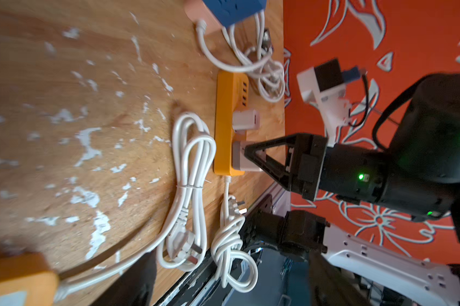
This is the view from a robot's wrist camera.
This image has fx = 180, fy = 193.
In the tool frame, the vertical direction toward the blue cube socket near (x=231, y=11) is up.
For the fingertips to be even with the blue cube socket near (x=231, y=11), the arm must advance 21.3 cm.
